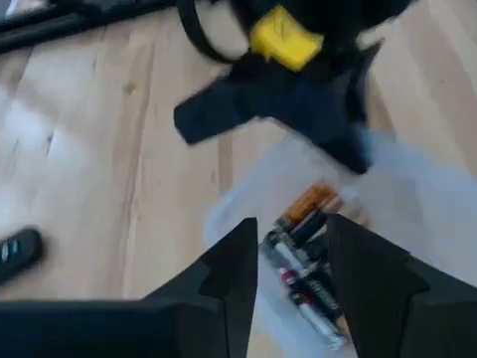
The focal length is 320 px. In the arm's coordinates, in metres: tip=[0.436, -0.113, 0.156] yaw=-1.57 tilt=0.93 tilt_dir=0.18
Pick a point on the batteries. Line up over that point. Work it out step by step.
Batteries: at (306, 261)
Going straight down, the gripper lands at: (321, 304)
Offset right in the picture: about -0.008 m
Offset up in the picture: about 0.028 m
Picture right, in the arm's axes = (cos(yaw), sin(yaw)) = (cos(-1.57), sin(-1.57)) = (0.001, -1.000)
Picture up, in the arm's axes = (-sin(yaw), cos(yaw)) = (1.000, 0.001)
Move = offset right * picture right + offset up * picture up = -0.008 * (0.001, -1.000) + 0.028 * (1.000, 0.001) = (0.028, 0.008) m
Goal = tip + move = (0.436, -0.113) + (0.028, 0.008) = (0.464, -0.105) m
Length of the move = sqrt(0.028^2 + 0.008^2) = 0.029 m
Lined up before moving (within 0.02 m)? 0.029 >= 0.02, so no
